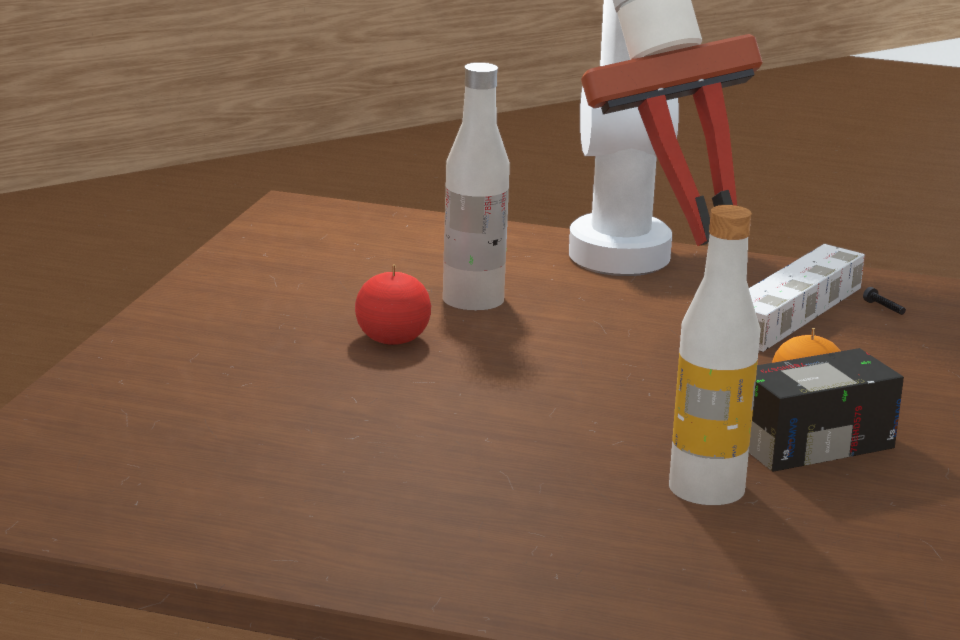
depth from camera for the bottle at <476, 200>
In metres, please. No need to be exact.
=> 1.8 m
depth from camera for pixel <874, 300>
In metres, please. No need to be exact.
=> 1.9 m
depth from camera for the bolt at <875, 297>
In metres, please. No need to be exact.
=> 1.9 m
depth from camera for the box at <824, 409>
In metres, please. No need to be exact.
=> 1.6 m
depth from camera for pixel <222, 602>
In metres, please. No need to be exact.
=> 1.4 m
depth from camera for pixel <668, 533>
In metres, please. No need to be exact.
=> 1.5 m
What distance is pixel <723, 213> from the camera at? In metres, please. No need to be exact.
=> 1.4 m
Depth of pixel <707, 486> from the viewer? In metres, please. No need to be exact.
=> 1.5 m
